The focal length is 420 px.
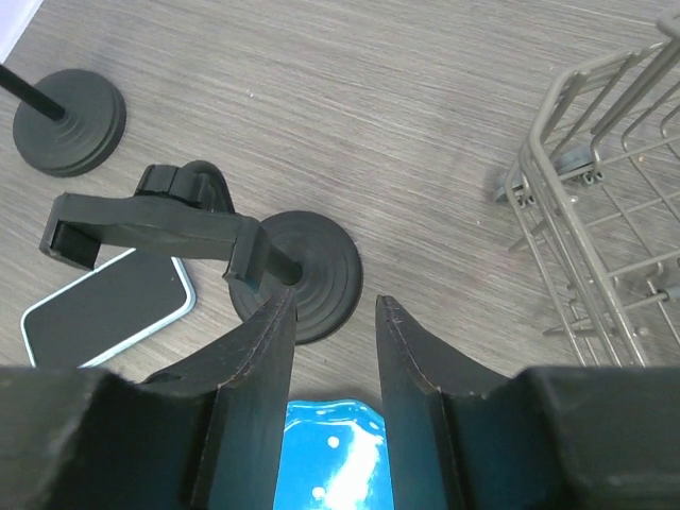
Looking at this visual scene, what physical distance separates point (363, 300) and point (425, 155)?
0.136 m

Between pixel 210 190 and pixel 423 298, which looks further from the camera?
pixel 423 298

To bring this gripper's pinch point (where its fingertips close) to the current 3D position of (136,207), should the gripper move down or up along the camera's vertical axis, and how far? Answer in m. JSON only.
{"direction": "up", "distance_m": 0.034}

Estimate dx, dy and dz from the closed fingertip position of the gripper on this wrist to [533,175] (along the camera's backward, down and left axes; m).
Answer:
(-0.057, -0.057, -0.099)

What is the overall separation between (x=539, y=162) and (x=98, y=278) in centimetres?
35.7

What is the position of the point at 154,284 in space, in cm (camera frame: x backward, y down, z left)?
(-35.6, 2.6, 16.1)

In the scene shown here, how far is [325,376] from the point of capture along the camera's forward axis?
33.2 centimetres

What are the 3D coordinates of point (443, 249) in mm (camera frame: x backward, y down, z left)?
(-342, -4, -84)

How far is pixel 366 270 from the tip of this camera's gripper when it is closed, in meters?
0.199

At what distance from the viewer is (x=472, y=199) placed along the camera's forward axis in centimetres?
34.8

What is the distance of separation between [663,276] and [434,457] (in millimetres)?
338

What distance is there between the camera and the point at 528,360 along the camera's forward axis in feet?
1.036

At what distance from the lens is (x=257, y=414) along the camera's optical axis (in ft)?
0.274

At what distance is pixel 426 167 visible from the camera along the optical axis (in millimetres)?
359

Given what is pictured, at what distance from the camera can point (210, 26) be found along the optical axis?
42.0 centimetres

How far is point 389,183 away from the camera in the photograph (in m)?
0.360

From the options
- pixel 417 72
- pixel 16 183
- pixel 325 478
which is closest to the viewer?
pixel 325 478

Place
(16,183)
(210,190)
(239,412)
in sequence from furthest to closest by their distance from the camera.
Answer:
(16,183)
(210,190)
(239,412)

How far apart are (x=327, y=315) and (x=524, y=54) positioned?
11.40 inches

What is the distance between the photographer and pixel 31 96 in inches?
14.17

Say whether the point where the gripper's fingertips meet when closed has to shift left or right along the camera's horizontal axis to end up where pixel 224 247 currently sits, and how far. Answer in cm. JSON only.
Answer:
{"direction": "left", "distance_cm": 3.8}

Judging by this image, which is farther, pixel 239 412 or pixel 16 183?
pixel 16 183

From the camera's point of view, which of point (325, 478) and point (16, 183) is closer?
point (325, 478)

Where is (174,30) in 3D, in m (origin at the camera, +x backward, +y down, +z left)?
(-0.424, -0.231, 0.172)

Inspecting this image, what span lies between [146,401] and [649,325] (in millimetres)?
369

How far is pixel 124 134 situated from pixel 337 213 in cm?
22.9

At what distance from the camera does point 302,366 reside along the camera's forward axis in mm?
336
